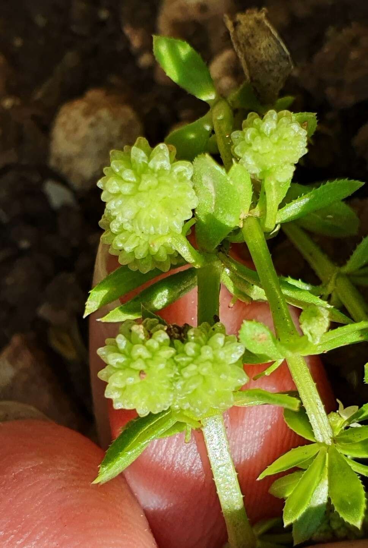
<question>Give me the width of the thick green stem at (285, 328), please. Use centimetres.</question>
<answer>0.1 centimetres</answer>
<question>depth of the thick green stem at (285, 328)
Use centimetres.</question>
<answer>5.7 centimetres</answer>
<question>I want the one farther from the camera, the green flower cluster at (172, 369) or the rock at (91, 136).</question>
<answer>the rock</answer>
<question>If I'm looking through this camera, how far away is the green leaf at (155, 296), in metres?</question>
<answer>0.063 metres</answer>
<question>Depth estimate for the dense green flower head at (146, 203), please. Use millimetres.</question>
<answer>55 millimetres</answer>
